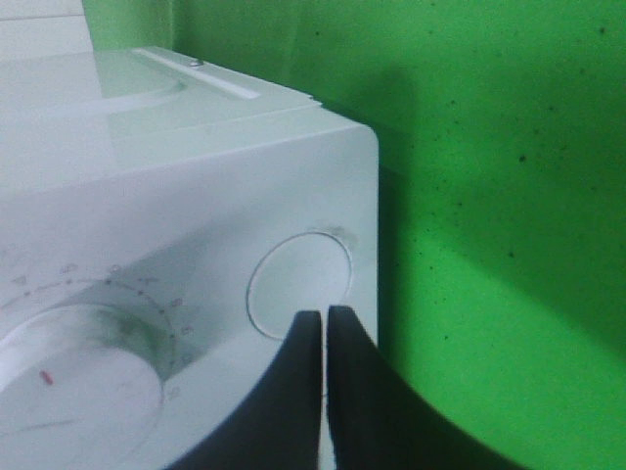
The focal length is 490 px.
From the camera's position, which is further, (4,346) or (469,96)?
(469,96)

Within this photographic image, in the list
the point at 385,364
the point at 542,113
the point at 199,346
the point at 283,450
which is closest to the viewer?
the point at 283,450

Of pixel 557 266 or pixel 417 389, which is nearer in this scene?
pixel 557 266

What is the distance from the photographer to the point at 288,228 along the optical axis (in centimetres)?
13.7

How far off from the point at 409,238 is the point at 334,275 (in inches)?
1.35

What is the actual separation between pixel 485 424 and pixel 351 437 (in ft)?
0.333

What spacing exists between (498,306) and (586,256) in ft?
0.110

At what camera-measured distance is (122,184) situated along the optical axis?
4.45 inches

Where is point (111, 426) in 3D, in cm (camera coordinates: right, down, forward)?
(-4.6, 4.8, 11.3)

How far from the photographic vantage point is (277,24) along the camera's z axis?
0.219 m

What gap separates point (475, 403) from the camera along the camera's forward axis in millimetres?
158

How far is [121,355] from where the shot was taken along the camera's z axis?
0.108m

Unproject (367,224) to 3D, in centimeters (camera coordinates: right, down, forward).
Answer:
(1.7, 0.2, 15.0)

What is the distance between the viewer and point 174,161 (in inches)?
4.69

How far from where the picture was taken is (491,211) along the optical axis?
13.2cm

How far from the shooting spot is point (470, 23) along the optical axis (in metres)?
0.124

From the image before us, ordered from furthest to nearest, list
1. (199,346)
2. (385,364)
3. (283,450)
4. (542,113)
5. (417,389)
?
1. (417,389)
2. (199,346)
3. (542,113)
4. (385,364)
5. (283,450)

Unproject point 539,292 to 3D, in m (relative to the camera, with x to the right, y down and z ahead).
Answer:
(0.057, 0.019, 0.125)

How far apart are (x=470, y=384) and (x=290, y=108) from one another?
107 mm

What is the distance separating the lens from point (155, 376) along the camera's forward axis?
4.47 inches

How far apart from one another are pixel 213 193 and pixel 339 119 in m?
0.047

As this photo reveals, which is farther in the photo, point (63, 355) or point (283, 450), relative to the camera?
point (63, 355)

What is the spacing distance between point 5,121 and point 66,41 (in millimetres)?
752
